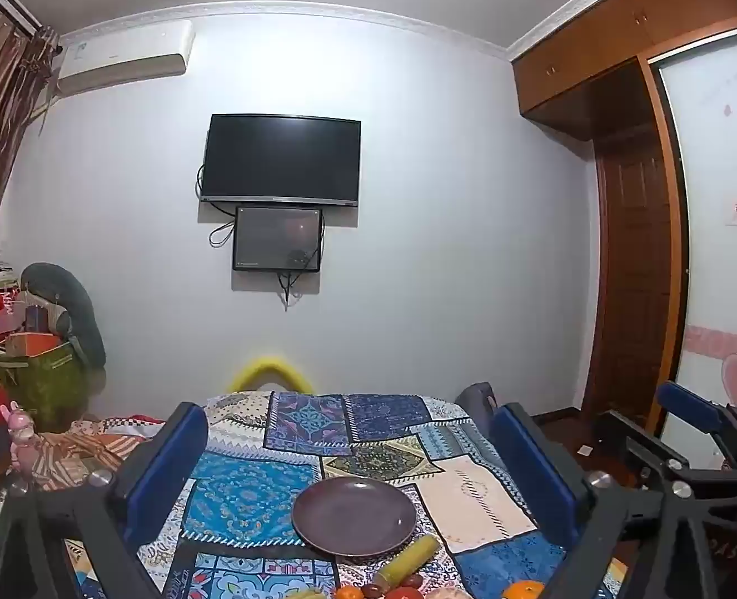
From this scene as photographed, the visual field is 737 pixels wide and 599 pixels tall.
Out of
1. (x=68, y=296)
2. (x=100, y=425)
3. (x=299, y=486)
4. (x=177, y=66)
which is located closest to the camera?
(x=299, y=486)

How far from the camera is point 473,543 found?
40.9cm

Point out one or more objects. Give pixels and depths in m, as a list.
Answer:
- patchwork cloth (250, 497): 0.485 m
- empty purple plate (354, 515): 0.471 m

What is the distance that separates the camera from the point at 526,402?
199.9cm

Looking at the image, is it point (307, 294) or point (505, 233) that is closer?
point (307, 294)

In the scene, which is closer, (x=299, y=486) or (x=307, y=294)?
(x=299, y=486)

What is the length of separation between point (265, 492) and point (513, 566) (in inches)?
16.74

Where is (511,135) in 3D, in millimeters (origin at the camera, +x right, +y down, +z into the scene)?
(886, -1005, 1804)

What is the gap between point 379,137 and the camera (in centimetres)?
160.7

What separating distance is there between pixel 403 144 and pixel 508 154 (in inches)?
27.12

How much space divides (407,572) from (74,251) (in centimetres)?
189.5

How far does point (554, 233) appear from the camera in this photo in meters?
1.935

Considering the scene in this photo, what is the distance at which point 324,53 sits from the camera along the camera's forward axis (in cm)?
148.8

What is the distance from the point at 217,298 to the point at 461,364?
1314mm

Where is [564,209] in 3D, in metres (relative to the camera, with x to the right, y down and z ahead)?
(1.305, -0.600, 1.949)

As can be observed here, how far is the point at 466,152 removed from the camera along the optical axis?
1.732 meters

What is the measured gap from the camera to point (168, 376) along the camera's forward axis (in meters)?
1.437

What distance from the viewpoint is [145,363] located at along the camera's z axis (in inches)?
55.16
